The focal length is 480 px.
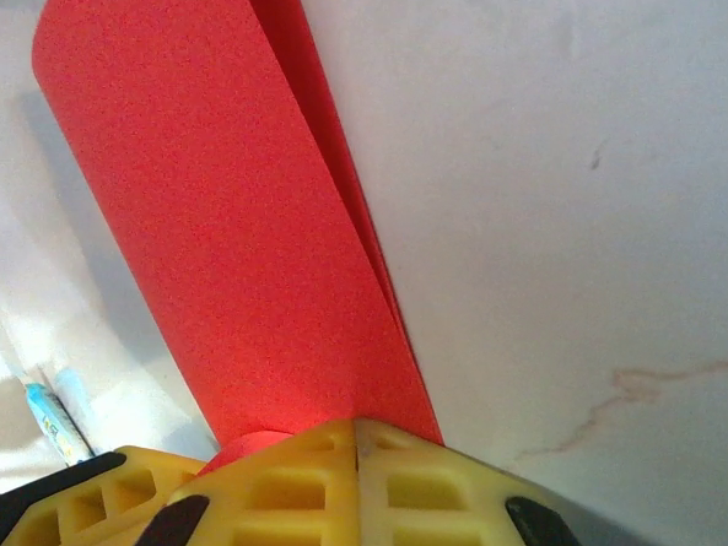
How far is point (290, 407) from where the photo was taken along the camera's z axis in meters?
0.107

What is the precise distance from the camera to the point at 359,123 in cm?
6.6

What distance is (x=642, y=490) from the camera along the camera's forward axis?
5.7 cm

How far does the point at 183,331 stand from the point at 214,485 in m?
0.074

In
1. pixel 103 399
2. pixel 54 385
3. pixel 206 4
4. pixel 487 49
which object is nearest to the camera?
pixel 487 49

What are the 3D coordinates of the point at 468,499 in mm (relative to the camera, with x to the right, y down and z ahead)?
(14, 31, 67)

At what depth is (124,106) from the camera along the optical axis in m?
0.099

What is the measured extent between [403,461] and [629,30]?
0.201 feet

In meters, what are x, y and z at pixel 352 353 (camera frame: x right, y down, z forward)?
(-0.002, 0.014, 0.084)

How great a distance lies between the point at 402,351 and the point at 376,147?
0.032 metres

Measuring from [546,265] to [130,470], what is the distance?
137 mm

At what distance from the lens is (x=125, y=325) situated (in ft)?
0.610

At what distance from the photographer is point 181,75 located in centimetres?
8.2

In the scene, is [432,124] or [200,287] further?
[200,287]

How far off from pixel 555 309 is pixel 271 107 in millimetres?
49

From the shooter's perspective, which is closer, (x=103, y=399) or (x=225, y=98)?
(x=225, y=98)

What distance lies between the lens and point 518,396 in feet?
0.211

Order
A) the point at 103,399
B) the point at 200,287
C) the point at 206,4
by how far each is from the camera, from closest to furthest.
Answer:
the point at 206,4 < the point at 200,287 < the point at 103,399

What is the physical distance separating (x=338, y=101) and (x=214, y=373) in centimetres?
8.9

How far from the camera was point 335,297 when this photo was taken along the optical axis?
80 mm

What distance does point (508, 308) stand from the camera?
0.198 feet

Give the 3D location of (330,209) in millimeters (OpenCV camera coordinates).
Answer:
(-5, -10, 73)

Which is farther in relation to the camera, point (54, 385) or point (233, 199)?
point (54, 385)
